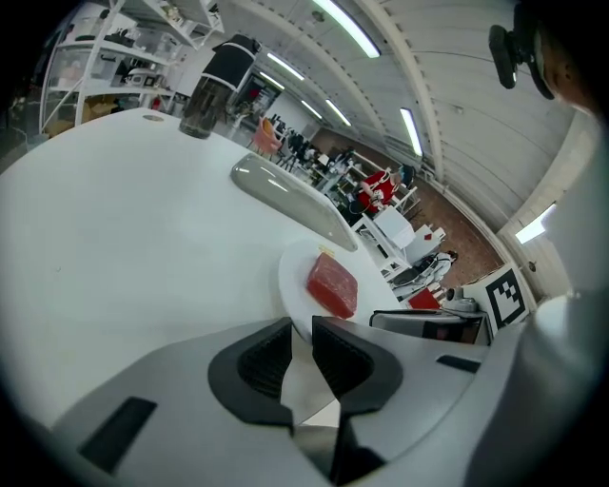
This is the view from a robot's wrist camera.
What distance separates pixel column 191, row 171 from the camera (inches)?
6.7
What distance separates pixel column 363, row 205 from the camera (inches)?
64.2
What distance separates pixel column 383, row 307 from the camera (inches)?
11.1
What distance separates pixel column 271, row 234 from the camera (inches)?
7.9
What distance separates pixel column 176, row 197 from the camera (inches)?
5.0
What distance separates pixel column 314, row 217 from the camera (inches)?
13.7
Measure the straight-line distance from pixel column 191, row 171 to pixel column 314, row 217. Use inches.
10.5
